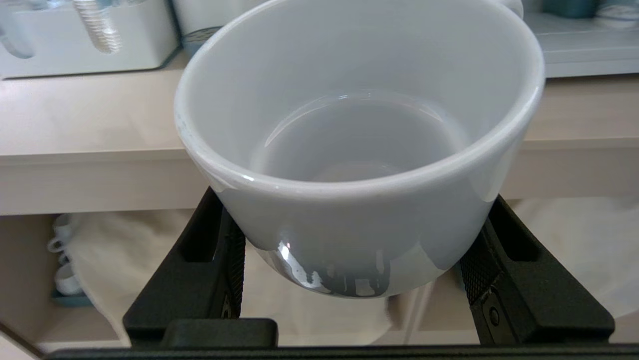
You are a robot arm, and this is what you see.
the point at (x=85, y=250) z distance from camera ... 68.4 cm
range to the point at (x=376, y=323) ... 68.8 cm
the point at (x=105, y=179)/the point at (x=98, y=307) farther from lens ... the point at (x=98, y=307)
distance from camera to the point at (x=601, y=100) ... 44.0 cm
